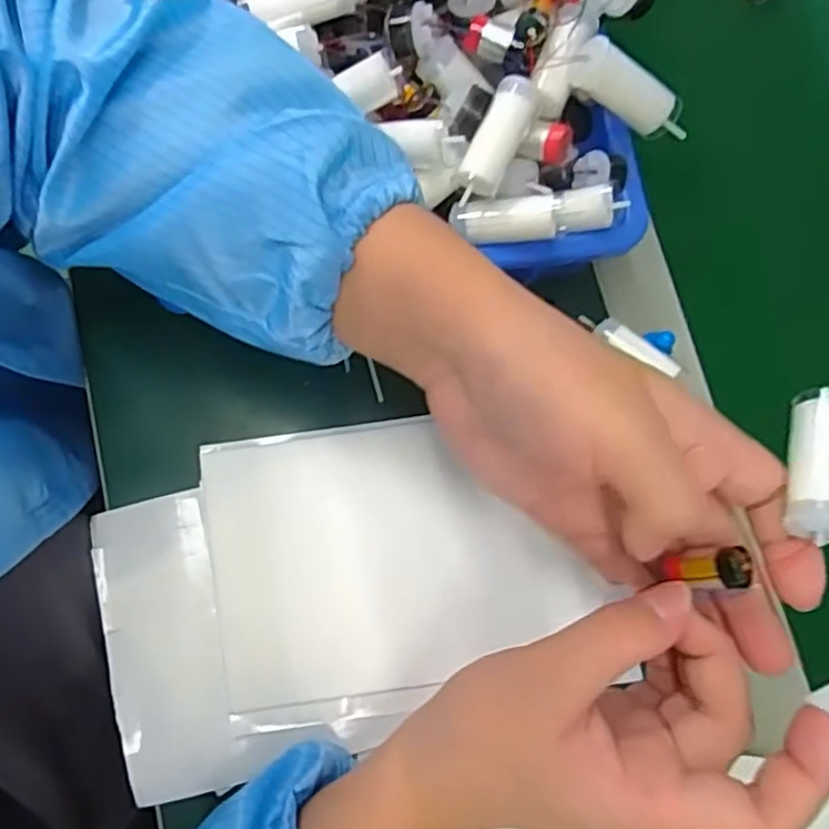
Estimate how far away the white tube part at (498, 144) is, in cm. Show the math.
Edge pixels: (527, 78), (466, 198)
Actual size: about 6.1 cm
Size in pixels = sqrt((527 - 466)^2 + (198 - 78)^2) = 135 px
Focal length: about 710 px
Depth = focal length * actual size / size in pixels = 710 * 6.1 / 135 = 32.1 cm
